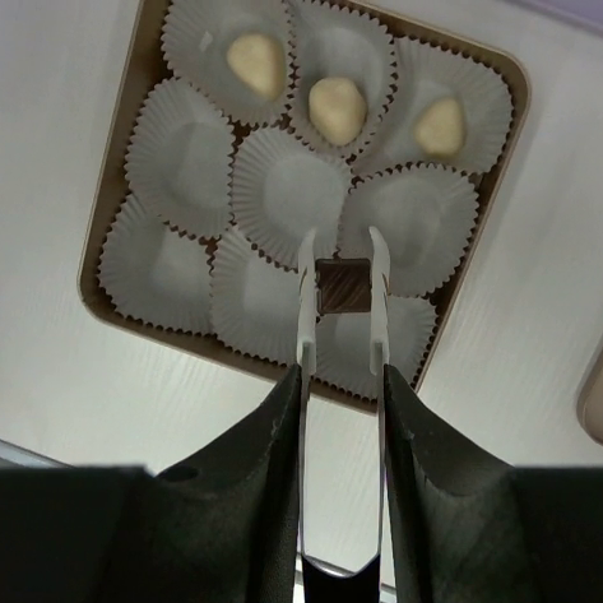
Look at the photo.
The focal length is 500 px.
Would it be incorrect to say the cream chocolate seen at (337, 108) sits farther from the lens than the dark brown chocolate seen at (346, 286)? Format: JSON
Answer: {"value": "no"}
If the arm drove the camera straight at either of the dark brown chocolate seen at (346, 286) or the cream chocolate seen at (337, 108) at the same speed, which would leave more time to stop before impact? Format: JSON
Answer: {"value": "the cream chocolate"}
